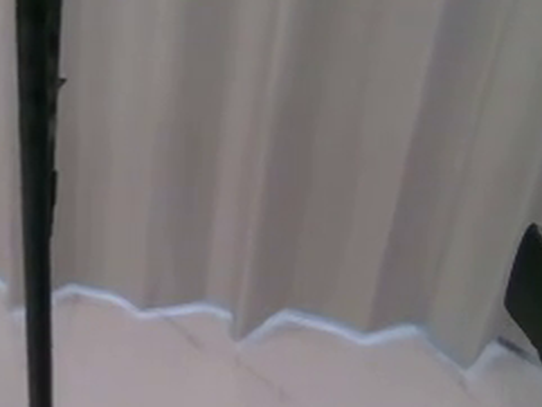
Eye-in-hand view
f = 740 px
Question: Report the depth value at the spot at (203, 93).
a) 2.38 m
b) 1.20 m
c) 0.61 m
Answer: b

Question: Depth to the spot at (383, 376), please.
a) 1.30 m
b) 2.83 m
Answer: a

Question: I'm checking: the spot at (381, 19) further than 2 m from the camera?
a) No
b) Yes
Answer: a

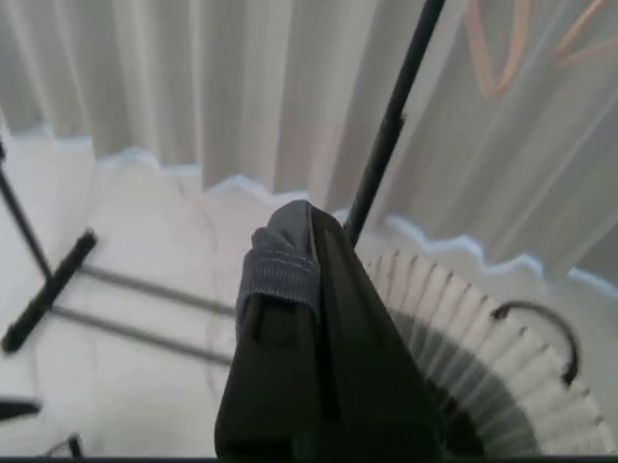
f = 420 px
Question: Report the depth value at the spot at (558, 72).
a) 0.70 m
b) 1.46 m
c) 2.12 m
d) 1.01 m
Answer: d

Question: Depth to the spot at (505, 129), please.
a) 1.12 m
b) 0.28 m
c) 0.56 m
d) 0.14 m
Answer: a

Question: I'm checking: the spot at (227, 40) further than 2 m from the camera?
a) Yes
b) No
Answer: b

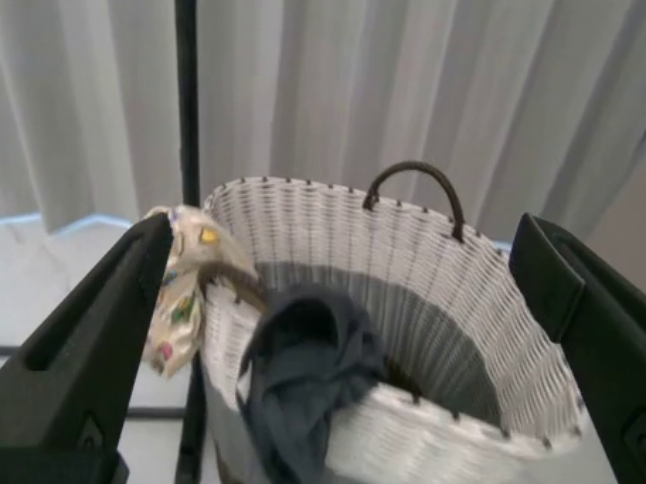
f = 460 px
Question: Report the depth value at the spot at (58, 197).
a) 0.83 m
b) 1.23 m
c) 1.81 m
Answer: b

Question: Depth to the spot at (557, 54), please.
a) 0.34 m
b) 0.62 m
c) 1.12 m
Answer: c

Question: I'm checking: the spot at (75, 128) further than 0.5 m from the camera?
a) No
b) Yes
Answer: b

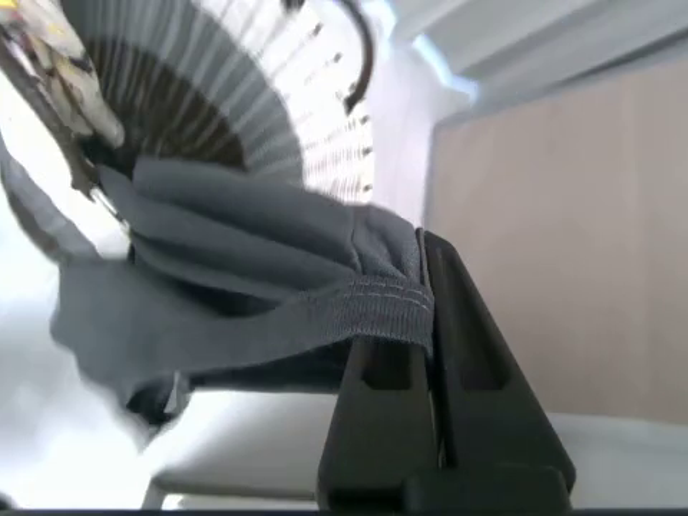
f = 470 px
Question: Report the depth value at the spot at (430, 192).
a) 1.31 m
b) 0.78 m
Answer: a

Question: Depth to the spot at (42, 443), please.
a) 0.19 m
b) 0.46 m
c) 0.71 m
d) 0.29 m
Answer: c

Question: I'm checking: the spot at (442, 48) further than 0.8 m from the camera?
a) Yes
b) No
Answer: a

